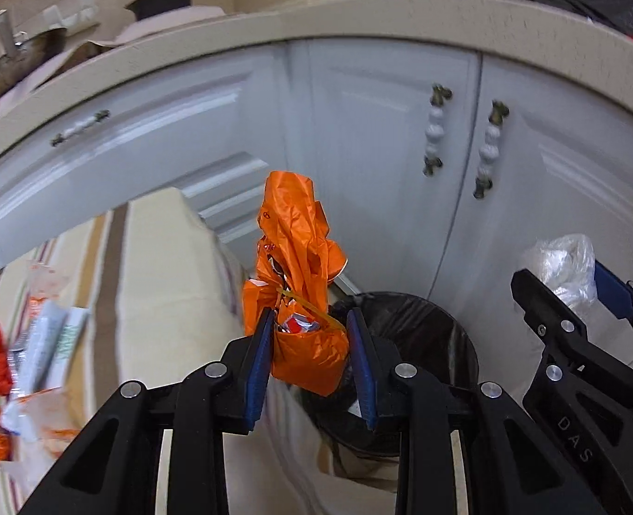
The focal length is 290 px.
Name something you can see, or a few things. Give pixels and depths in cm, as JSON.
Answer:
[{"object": "striped table", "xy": [154, 271], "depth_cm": 23.2}, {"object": "white cabinets", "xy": [382, 141], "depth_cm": 41.8}, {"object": "black-lined bin", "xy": [410, 332], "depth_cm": 47.0}, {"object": "orange bag", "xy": [300, 290], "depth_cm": 10.8}]

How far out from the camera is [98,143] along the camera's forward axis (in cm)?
36.9

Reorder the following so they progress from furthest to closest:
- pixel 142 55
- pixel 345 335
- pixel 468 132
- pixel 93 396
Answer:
pixel 142 55
pixel 468 132
pixel 93 396
pixel 345 335

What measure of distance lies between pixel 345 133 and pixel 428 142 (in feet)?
0.70

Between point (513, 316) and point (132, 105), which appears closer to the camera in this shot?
point (513, 316)

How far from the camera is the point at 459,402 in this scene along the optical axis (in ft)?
0.22

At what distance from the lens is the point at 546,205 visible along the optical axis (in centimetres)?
24.0

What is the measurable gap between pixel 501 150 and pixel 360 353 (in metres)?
0.30

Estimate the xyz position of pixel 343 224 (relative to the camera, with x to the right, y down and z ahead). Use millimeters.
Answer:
(61, -74, 654)

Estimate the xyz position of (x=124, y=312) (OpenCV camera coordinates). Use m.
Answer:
(-0.162, 0.048, 0.199)

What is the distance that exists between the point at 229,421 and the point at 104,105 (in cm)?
52.6

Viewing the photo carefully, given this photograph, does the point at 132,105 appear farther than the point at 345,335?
Yes

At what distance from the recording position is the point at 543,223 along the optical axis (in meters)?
0.25

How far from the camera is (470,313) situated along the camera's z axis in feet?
1.38

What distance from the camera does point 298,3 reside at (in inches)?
19.54

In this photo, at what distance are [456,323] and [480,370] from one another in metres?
0.13

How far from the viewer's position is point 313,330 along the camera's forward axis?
0.336ft

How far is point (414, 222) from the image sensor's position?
44.6cm
